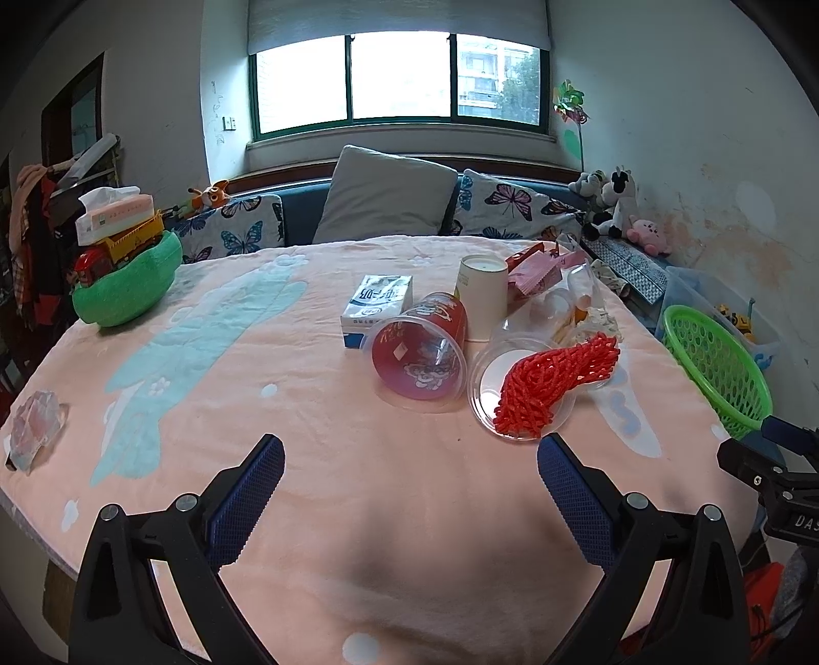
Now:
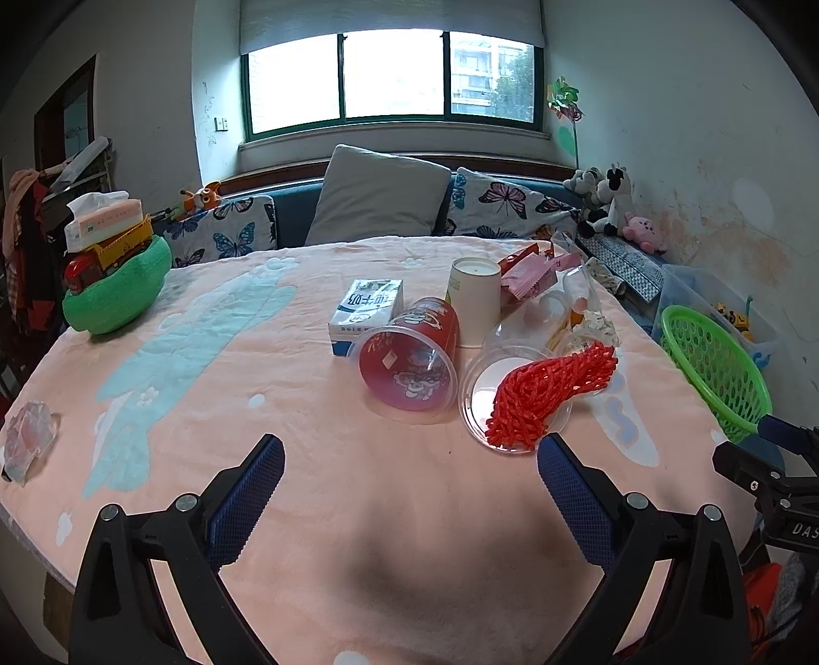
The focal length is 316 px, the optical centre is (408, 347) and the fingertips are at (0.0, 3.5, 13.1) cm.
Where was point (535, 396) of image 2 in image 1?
[541, 383]
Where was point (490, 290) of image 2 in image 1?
[497, 286]
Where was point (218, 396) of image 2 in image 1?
[230, 385]
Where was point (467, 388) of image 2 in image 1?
[475, 378]
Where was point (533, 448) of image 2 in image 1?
[539, 436]
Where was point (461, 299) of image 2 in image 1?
[469, 294]
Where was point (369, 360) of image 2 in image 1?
[381, 352]
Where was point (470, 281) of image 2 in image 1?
[478, 277]
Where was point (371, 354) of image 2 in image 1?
[383, 345]
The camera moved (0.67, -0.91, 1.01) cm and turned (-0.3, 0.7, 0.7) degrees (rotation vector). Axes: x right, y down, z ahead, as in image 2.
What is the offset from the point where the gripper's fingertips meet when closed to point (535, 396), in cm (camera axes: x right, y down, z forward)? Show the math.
In image 1: (541, 383)
Lens distortion: small
Without the rotation = (541, 383) rotated by (0.3, -0.7, -0.7) degrees = (537, 380)
Disparity in y = 380 - 396 = -16 px
Pixels from centre = 380 - 347 = 33 px
Depth = (focal length × move down - pixels from centre × move ahead) / disparity = (316 × (-0.91) - 33 × 1.01) / (-16) = (-287.56 - 33.33) / (-16) = -320.89 / (-16) = 20.1 cm
Right of the camera ≈ 8.6 cm
Down from the camera ≈ 3.3 cm
From the fingertips = (right, down, depth) - fingertips = (8.6, 3.3, 20.1) - (0.0, 3.5, 13.1) = (8.6, -0.2, 7.0) cm
Between the fingers? no
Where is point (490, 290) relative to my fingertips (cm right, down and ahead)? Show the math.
In image 1: (497, 286)
Lens distortion: small
Without the rotation = (497, 286) rotated by (0.3, -0.7, -0.7) degrees = (492, 283)
Disparity in y = 283 - 290 = -7 px, too small to triangulate
Estimated depth ≈ 31.3 cm
Right of the camera ≈ 8.4 cm
Down from the camera ≈ -5.9 cm
From the fingertips = (right, down, depth) - fingertips = (8.4, -5.9, 31.3) - (0.0, 3.5, 13.1) = (8.4, -9.4, 18.2) cm
Between the fingers? no
